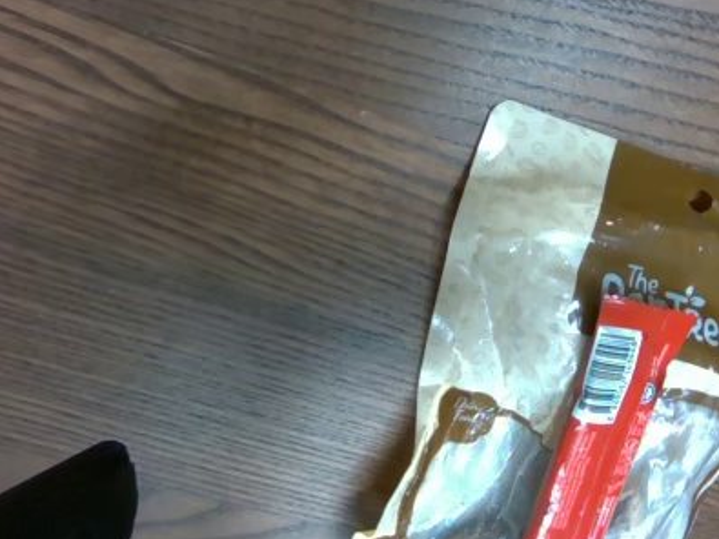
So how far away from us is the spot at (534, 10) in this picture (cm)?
18.0 centimeters

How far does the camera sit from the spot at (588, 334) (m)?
0.193 meters

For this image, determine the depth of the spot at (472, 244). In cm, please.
20.1 centimeters

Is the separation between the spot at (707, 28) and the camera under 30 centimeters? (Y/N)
Y

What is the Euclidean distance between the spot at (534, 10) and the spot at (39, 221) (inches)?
7.0 inches

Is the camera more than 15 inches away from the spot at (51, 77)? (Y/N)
N

